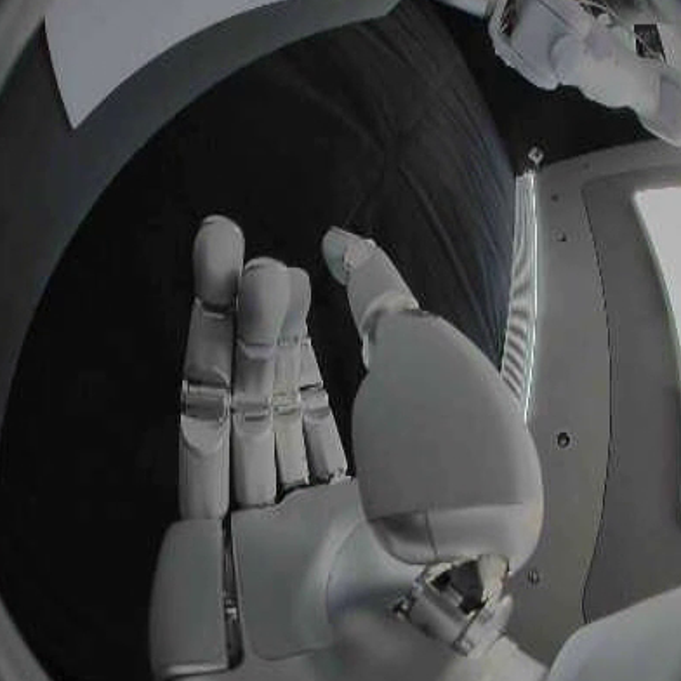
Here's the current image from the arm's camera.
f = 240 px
Which of these two is further from the camera: point <462, 230>, point <520, 339>? Answer in JSON.

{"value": "point <520, 339>"}

Could you figure out which of point <426, 238> and point <476, 325> is farther away? Answer in JSON.

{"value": "point <476, 325>"}

Which object has the greater depth, point <442, 303> or point <462, 219>? Answer in JSON.

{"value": "point <462, 219>"}

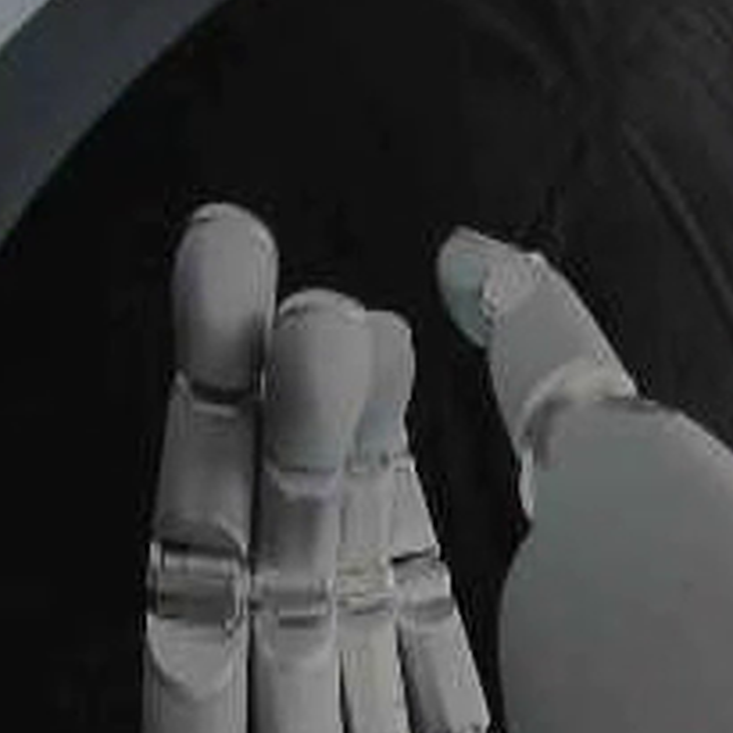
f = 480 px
Which of these two is further from the camera: point <523, 144>, point <123, 26>? Answer in JSON.

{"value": "point <523, 144>"}

Could you figure out which of point <724, 191> and point <552, 216> is farther away? Answer in JSON.

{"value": "point <724, 191>"}

Which object has the greater depth, point <699, 94> or point <595, 76>? Answer in JSON.

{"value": "point <699, 94>"}

